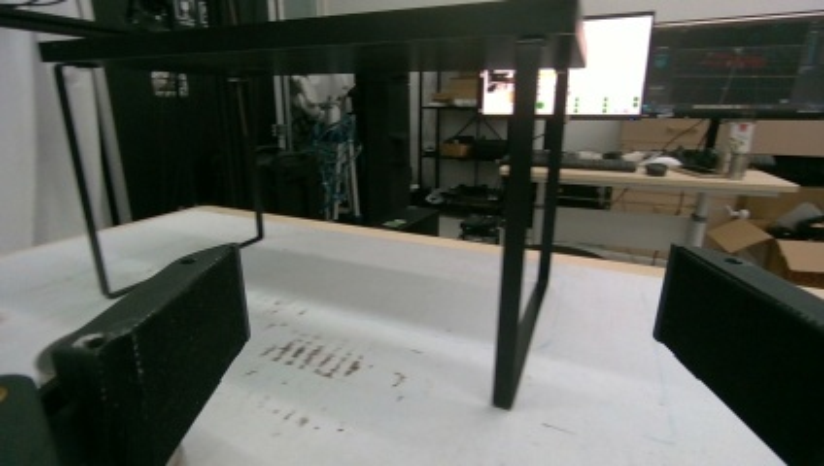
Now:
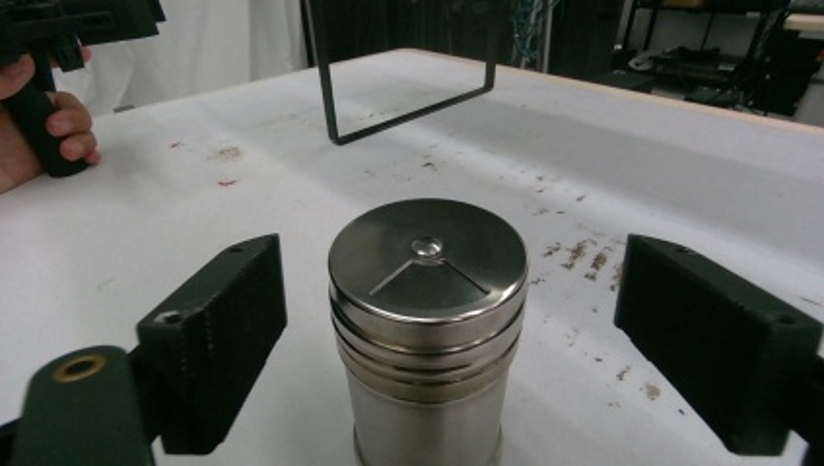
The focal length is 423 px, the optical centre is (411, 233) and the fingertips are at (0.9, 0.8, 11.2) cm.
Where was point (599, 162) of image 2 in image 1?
[326, 285]
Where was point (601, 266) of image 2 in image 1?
[299, 355]
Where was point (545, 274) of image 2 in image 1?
[257, 367]
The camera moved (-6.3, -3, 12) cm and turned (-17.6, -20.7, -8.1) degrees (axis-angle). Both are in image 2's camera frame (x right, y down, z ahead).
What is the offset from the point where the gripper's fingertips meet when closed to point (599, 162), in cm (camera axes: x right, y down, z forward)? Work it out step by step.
Same point in image 1: (326, 285)
Lens distortion: small
With the camera's turn undone = (326, 285) rotated by (17.6, 20.7, 8.1) degrees = (484, 151)
Disparity in x = 484 - 599 = -115 px
Pixels from centre = 484 - 411 = 73 px
Depth = (focal length × move right - pixels from centre × move ahead) / disparity = (423 × (-6.3) - 73 × 12) / (-115) = (-2664.9 - 876) / (-115) = -3540.9 / (-115) = 30.8 cm
Right of the camera = (x - centre x) × depth / focal length = (599 - 411) × 30.8 / 423 = 13.7 cm
Down from the camera = (y - centre y) × depth / focal length = (162 - 233) × 30.8 / 423 = -5.2 cm
From the fingertips = (right, down, depth) - fingertips = (13.7, -5.2, 30.8) - (0.9, 0.8, 11.2) = (12.8, -6.0, 19.6) cm
Would the fingertips close on that exact spot? no
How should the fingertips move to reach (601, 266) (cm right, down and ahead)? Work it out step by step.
Same point in image 1: (299, 355)
Lens distortion: small
With the camera's turn undone = (299, 355) rotated by (17.6, 20.7, 8.1) degrees = (450, 214)
Disparity in x = 450 - 601 = -151 px
Pixels from centre = 450 - 411 = 39 px
Depth = (focal length × move right - pixels from centre × move ahead) / disparity = (423 × (-6.3) - 39 × 12) / (-151) = (-2664.9 - 468) / (-151) = -3132.9 / (-151) = 20.7 cm
Right of the camera = (x - centre x) × depth / focal length = (601 - 411) × 20.7 / 423 = 9.3 cm
Down from the camera = (y - centre y) × depth / focal length = (266 - 233) × 20.7 / 423 = 1.6 cm
From the fingertips = (right, down, depth) - fingertips = (9.3, 1.6, 20.7) - (0.9, 0.8, 11.2) = (8.4, 0.8, 9.5) cm
Would the fingertips close on that exact spot? no
